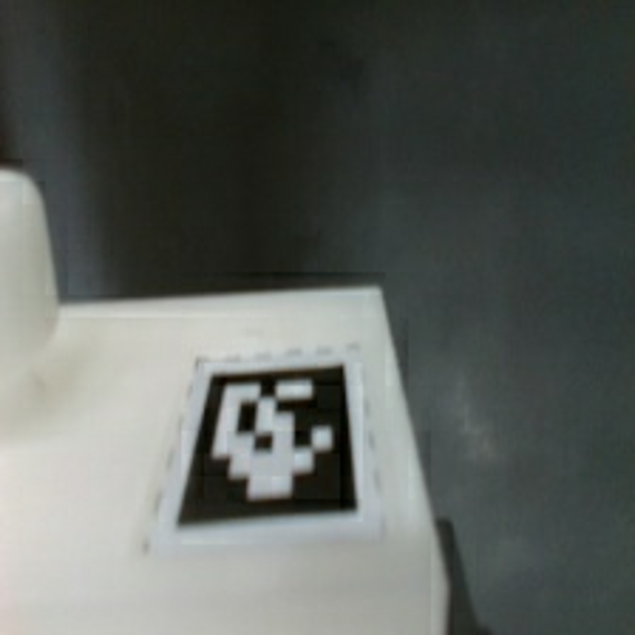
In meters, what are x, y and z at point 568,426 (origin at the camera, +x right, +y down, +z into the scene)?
(0.084, 0.022, 0.153)

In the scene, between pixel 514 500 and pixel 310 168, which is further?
pixel 514 500

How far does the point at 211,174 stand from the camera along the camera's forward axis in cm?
13.0

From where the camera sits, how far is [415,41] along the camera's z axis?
0.12m

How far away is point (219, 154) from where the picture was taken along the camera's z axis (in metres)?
0.13

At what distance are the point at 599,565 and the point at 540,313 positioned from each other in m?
0.07

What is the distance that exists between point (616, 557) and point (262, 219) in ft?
0.48

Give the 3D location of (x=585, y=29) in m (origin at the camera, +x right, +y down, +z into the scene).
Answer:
(0.073, -0.044, 0.124)

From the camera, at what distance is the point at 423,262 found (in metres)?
0.14

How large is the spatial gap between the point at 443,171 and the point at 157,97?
0.270 ft

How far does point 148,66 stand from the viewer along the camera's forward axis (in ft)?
0.40

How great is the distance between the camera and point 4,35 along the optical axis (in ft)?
0.39

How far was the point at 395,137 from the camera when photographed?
0.13 m

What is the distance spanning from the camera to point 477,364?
0.15m

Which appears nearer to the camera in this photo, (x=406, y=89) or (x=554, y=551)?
(x=406, y=89)

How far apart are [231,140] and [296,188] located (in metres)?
0.02

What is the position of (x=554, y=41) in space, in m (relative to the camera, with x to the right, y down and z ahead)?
(0.064, -0.042, 0.124)

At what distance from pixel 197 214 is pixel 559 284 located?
0.11 m

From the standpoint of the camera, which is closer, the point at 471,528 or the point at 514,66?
the point at 514,66

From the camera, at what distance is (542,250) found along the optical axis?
0.14 meters

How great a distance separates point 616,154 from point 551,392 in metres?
0.05
